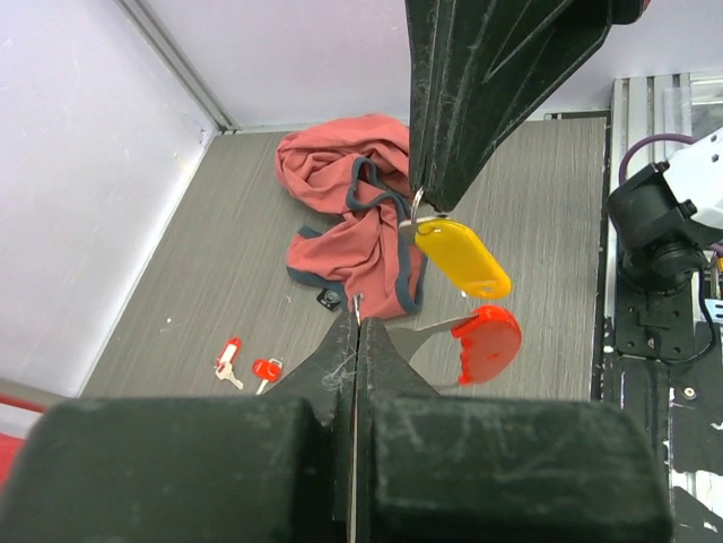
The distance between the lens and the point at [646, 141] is 18 in.
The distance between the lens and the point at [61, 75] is 25 in.
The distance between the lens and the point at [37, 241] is 25 in.
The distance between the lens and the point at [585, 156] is 23 in.
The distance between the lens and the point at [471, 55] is 4 in.
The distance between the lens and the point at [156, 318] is 28 in.
